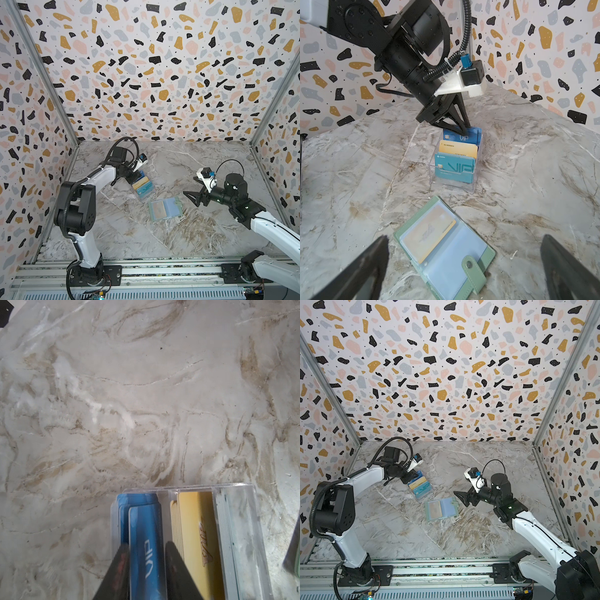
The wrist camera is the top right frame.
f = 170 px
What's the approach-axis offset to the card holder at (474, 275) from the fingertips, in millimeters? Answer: 79
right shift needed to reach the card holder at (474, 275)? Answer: Yep.
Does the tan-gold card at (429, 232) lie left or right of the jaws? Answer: left
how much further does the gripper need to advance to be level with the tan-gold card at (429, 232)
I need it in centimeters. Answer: 14.6
